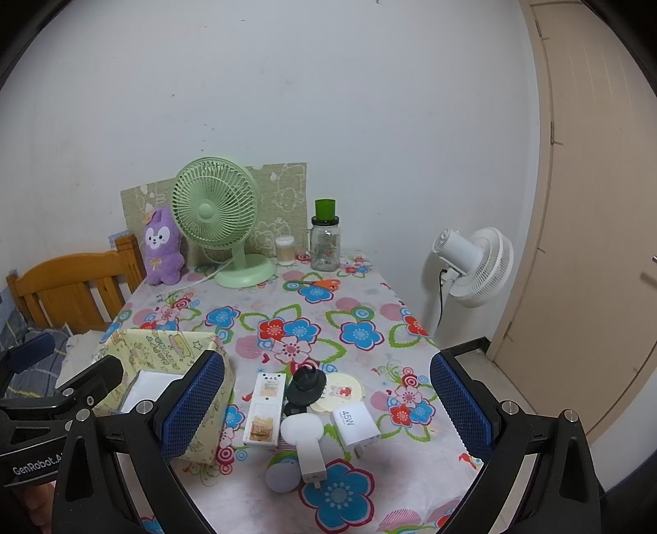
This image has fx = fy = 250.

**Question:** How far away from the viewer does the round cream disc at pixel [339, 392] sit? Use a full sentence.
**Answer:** The round cream disc at pixel [339, 392] sits 33.3 cm from the camera.

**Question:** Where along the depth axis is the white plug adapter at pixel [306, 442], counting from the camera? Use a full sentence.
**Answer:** From the lens, the white plug adapter at pixel [306, 442] is about 24.3 cm away.

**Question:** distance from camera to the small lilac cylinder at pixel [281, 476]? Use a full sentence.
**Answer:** In camera coordinates, the small lilac cylinder at pixel [281, 476] has a depth of 22.2 cm.

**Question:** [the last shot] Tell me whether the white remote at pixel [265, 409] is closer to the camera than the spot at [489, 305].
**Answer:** yep

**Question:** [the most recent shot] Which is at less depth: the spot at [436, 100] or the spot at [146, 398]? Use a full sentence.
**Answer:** Of the two, the spot at [436, 100] and the spot at [146, 398], the one nearest the camera is the spot at [146, 398].

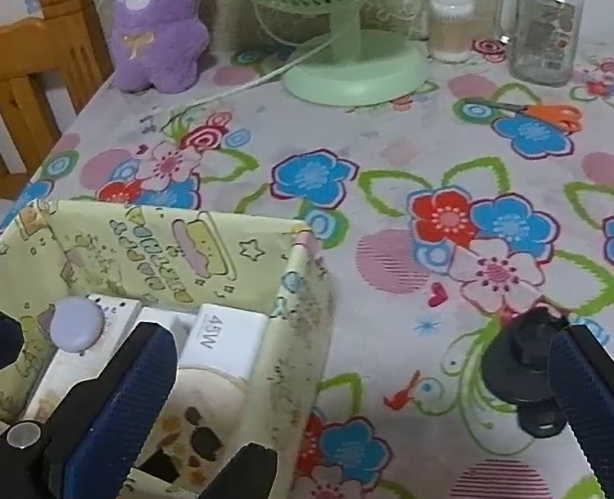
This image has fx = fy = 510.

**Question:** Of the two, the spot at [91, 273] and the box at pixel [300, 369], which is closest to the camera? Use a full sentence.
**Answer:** Checking the spot at [91, 273] against the box at pixel [300, 369], the one with less depth is the box at pixel [300, 369].

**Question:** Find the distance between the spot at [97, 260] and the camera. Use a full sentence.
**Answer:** The spot at [97, 260] is at a depth of 31.5 cm.

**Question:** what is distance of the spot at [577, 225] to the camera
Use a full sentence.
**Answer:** The spot at [577, 225] lies at roughly 35.7 cm from the camera.

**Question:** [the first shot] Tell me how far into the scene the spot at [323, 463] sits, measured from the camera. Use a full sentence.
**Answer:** The camera is separated from the spot at [323, 463] by 21.9 cm.

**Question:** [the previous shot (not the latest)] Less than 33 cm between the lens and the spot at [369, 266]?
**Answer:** nope

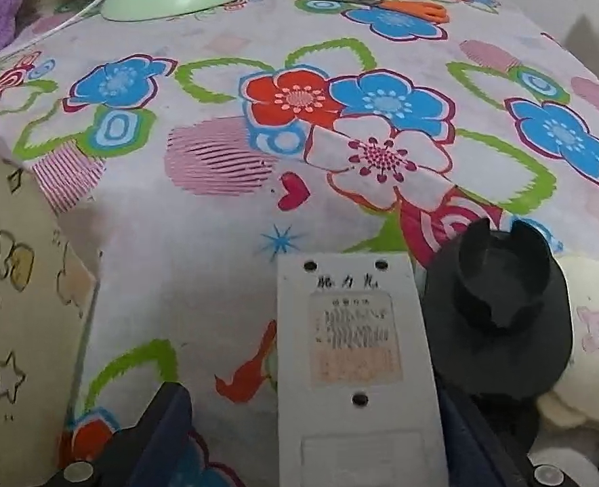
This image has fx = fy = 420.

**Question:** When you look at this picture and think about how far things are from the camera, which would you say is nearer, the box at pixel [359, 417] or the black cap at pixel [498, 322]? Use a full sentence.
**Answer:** Between the black cap at pixel [498, 322] and the box at pixel [359, 417], the nearer to the camera turns out to be the box.

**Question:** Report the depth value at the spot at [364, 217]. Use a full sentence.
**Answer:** In this image, the depth of the spot at [364, 217] is roughly 16.7 cm.

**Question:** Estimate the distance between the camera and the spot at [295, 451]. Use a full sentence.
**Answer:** Relative to the camera, the spot at [295, 451] sits at a depth of 9.4 cm.

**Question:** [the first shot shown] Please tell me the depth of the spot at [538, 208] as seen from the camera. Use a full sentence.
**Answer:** Relative to the camera, the spot at [538, 208] sits at a depth of 83.3 cm.

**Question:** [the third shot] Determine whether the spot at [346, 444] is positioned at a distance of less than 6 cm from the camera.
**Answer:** nope

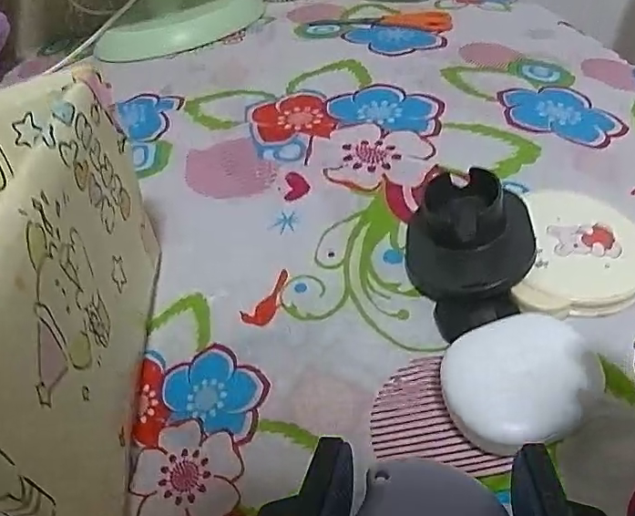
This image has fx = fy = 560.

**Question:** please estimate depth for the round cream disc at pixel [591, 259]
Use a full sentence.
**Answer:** The picture puts the round cream disc at pixel [591, 259] at a depth of 21.3 cm.

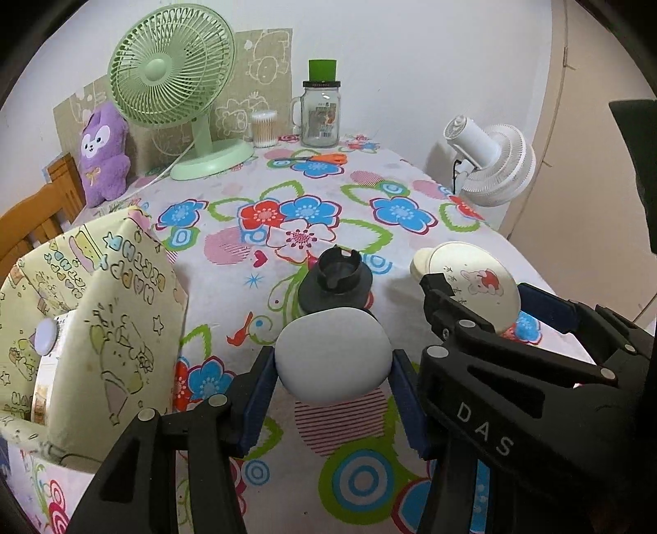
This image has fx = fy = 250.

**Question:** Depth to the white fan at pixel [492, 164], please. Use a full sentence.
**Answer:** The white fan at pixel [492, 164] lies at roughly 53.5 cm from the camera.

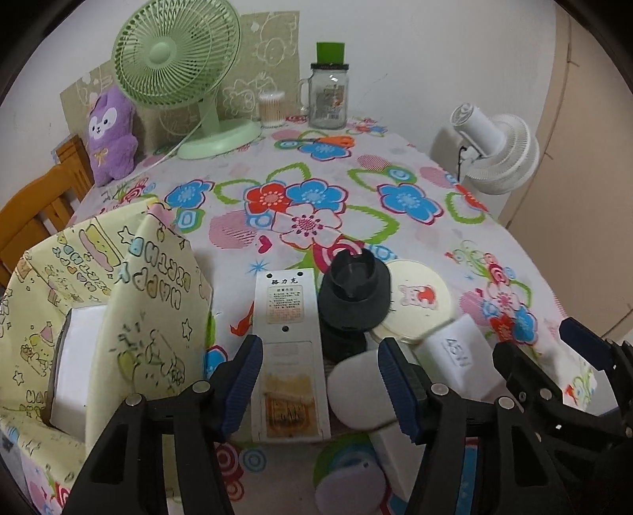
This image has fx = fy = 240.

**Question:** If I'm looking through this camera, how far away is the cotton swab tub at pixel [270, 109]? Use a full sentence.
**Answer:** The estimated depth of the cotton swab tub at pixel [270, 109] from the camera is 40.3 cm.

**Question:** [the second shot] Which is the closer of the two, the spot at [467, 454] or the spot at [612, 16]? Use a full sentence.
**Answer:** Looking at the spot at [467, 454] and the spot at [612, 16], the camera sits closer to the spot at [467, 454].

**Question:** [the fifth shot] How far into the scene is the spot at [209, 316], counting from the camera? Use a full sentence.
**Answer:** The estimated depth of the spot at [209, 316] from the camera is 18.4 cm.

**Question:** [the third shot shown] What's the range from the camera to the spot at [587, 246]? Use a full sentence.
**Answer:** In camera coordinates, the spot at [587, 246] has a depth of 16.0 cm.

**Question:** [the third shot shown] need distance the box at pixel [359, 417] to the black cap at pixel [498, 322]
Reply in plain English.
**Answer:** Straight-line distance, the box at pixel [359, 417] to the black cap at pixel [498, 322]: 5.6 cm.

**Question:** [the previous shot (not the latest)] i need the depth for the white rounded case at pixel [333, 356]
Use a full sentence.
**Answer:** The white rounded case at pixel [333, 356] lies at roughly 10.8 cm from the camera.

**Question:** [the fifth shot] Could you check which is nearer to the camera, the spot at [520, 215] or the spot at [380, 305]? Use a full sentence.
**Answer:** In the comparison between the spot at [520, 215] and the spot at [380, 305], the closer to the camera is the spot at [380, 305].

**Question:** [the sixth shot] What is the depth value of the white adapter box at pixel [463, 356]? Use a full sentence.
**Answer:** The picture puts the white adapter box at pixel [463, 356] at a depth of 13.0 cm.

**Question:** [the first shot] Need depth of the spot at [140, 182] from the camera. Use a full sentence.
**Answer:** By my estimate, the spot at [140, 182] is 56.7 cm from the camera.

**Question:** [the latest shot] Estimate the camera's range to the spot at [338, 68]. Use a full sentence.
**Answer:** In camera coordinates, the spot at [338, 68] has a depth of 31.7 cm.

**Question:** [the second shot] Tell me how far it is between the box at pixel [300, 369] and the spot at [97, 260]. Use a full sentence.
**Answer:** As the crow flies, the box at pixel [300, 369] to the spot at [97, 260] is 16.0 cm.

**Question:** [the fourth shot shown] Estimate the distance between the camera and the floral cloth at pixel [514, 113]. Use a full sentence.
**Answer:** The range from the camera to the floral cloth at pixel [514, 113] is 32.6 cm.

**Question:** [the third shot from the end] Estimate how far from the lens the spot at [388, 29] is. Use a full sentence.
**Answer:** The spot at [388, 29] is at a depth of 45.3 cm.

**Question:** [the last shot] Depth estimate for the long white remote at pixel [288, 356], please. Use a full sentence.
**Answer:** The long white remote at pixel [288, 356] is at a depth of 13.9 cm.

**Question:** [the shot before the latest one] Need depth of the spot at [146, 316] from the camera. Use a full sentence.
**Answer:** The distance from the camera to the spot at [146, 316] is 12.0 cm.

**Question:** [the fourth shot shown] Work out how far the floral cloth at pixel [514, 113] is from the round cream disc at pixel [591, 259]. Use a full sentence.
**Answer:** As the crow flies, the floral cloth at pixel [514, 113] to the round cream disc at pixel [591, 259] is 14.6 cm.

